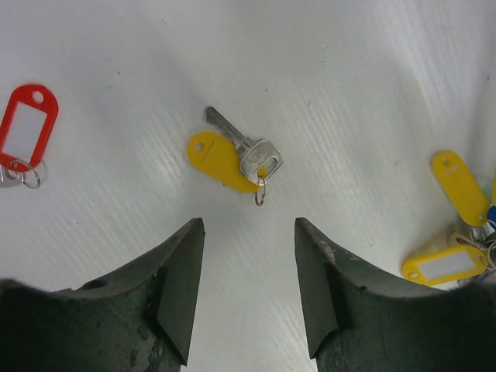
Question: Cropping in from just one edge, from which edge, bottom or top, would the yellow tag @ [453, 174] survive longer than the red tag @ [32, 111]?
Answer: top

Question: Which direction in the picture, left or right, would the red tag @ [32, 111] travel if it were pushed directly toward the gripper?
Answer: right

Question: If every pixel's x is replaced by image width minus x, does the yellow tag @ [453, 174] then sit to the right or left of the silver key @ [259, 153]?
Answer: left

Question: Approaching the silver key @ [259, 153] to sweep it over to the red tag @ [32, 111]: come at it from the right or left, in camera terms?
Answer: right

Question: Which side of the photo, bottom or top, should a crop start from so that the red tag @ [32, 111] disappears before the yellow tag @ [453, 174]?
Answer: top

